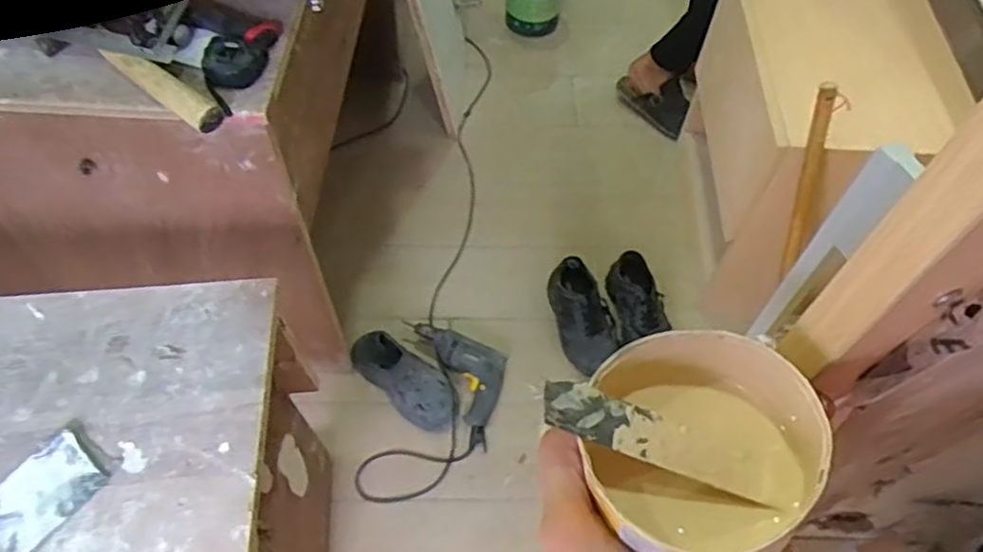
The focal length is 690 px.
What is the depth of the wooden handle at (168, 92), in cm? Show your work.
Edges: (100, 50), (212, 131)
True span parallel to the image plane ≈ 17.1 cm
Apparent span = √((212 − 100)² + (131 − 50)²) = 138 px
Depth = focal length × true span ÷ apparent span = 690 × 17.1 ÷ 138 = 85.5 cm
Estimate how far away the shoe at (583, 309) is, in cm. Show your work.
Edges: (557, 264), (601, 364)
True span parallel to the image plane ≈ 24.0 cm
Apparent span = √((601 − 557)² + (364 − 264)²) = 109 px
Depth = focal length × true span ÷ apparent span = 690 × 24.0 ÷ 109 = 151.9 cm
